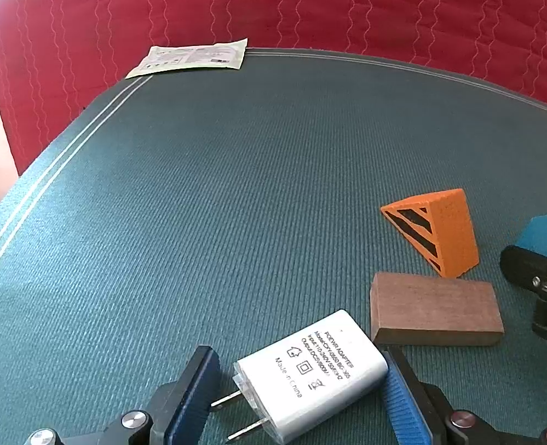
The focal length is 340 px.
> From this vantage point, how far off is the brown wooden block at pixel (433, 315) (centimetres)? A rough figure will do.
12 centimetres
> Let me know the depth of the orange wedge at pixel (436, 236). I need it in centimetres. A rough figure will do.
15 centimetres
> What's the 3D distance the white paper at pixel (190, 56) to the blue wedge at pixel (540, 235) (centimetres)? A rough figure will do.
42 centimetres
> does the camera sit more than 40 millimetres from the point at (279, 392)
Yes
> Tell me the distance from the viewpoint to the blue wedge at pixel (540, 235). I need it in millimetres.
144 millimetres
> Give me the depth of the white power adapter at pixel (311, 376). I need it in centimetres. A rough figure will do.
9 centimetres
